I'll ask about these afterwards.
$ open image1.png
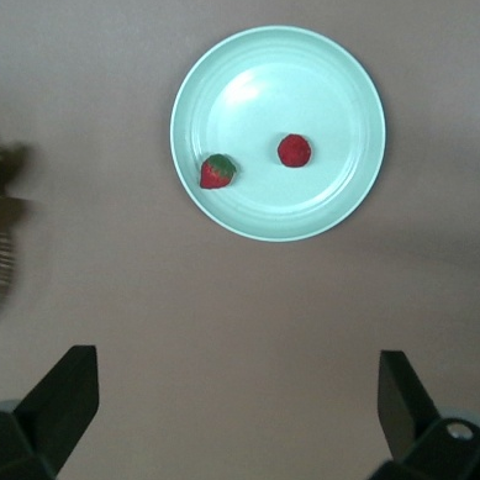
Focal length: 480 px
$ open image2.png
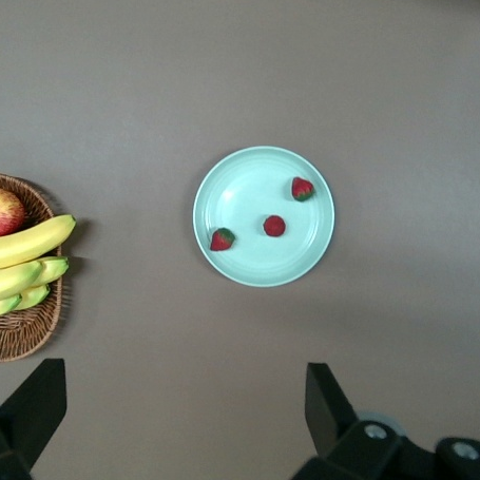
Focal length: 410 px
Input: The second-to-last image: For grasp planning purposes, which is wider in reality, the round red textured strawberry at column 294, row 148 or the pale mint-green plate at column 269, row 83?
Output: The pale mint-green plate
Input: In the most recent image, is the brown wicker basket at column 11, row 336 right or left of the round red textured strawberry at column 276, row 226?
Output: Left
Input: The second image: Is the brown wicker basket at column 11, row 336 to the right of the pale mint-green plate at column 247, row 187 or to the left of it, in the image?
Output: Left
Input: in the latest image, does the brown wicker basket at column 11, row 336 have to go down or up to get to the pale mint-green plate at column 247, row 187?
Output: Up
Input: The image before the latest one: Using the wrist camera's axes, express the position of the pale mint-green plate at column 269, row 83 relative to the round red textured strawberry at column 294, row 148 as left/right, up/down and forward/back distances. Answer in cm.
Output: Left by 2.3 cm, then up by 6.2 cm, then forward by 0.6 cm
